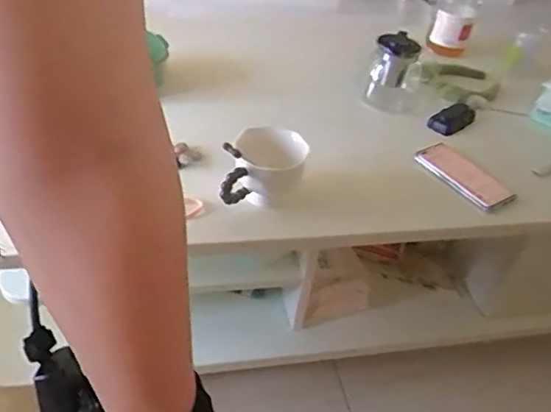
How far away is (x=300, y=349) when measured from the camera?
1.018 meters

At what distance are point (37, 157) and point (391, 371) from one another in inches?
42.67

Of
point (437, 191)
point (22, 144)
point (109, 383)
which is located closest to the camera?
point (22, 144)

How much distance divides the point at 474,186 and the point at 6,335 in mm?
749

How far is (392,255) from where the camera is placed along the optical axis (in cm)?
115.3

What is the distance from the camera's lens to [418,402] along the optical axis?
3.838 feet

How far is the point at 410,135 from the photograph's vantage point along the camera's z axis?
101.7 cm

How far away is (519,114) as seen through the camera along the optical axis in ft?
3.763

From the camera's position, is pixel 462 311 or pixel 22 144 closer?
pixel 22 144

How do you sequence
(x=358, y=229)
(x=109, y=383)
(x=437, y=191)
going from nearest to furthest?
(x=109, y=383) < (x=358, y=229) < (x=437, y=191)

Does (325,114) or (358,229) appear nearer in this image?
(358,229)

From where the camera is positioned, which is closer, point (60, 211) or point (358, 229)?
point (60, 211)

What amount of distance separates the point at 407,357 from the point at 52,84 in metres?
1.097

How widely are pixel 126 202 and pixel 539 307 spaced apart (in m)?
1.068

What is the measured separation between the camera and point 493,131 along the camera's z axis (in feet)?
3.595

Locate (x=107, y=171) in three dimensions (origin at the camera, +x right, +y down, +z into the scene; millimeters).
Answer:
(-63, -13, 217)

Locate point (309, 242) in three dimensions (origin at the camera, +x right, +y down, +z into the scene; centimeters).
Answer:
(4.7, 5.1, 80.6)

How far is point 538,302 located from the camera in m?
1.104

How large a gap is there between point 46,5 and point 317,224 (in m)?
0.638

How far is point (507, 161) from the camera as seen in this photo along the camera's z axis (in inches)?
38.97

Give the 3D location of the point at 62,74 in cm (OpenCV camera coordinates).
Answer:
(-7.1, -4.3, 19.1)

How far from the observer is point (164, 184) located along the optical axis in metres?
0.245

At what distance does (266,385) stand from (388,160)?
47.3 centimetres
